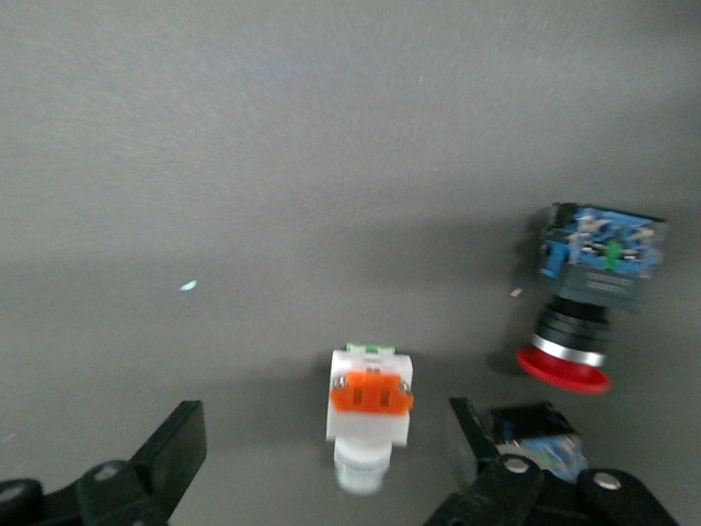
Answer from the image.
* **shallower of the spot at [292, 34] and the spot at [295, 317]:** The spot at [292, 34]
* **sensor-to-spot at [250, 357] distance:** 8 inches
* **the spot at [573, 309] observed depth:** 7 inches
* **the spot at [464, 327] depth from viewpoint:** 8 inches
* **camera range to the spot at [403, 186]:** 7 inches
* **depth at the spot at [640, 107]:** 7 inches
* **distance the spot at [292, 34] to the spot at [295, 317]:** 5 inches
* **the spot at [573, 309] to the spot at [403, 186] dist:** 3 inches
